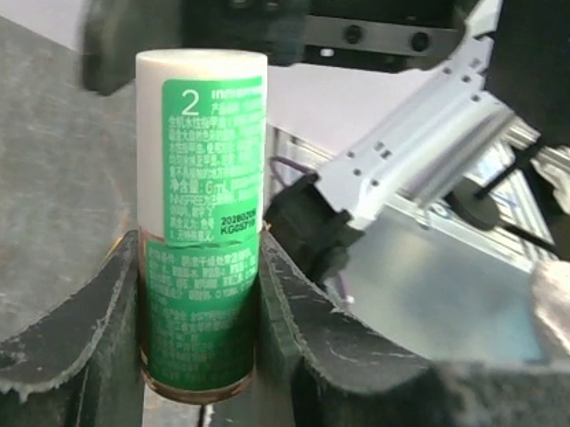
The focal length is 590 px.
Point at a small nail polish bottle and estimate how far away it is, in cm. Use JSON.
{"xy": [199, 289], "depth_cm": 10.4}
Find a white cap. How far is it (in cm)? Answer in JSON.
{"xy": [200, 70], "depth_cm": 9.3}
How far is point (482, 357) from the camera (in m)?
0.728
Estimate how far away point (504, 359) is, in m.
0.746
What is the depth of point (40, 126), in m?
0.666
